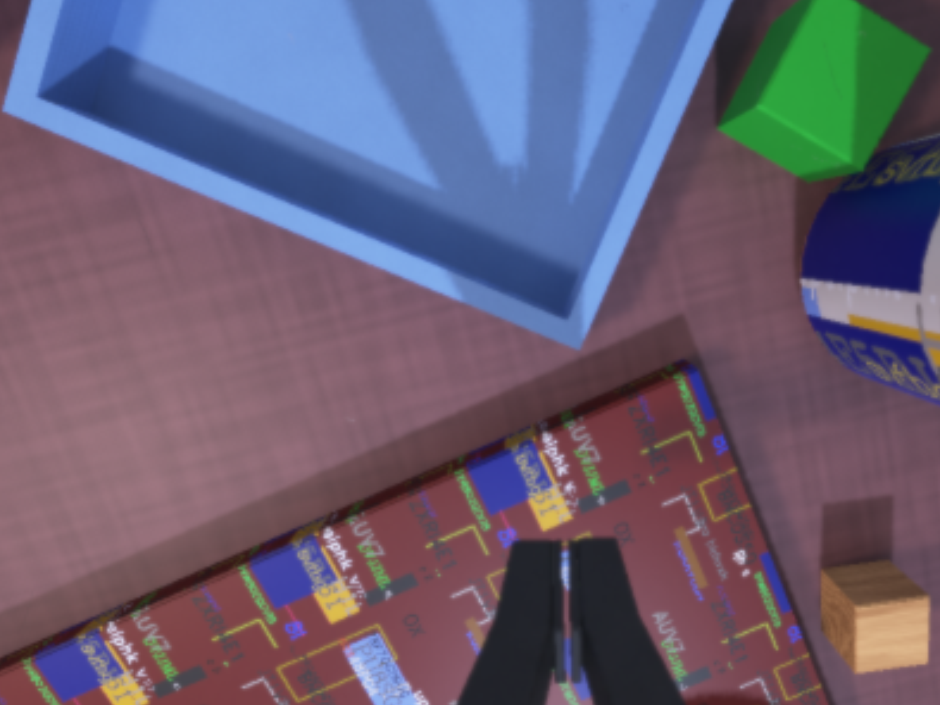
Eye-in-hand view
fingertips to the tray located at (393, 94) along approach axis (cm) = 7.1
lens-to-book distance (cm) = 17.7
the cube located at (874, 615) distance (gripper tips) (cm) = 10.2
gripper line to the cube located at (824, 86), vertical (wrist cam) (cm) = 8.8 up
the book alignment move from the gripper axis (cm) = 4.5 to the left, 4.7 down
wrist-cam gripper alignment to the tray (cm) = 4.1 to the left, 8.7 up
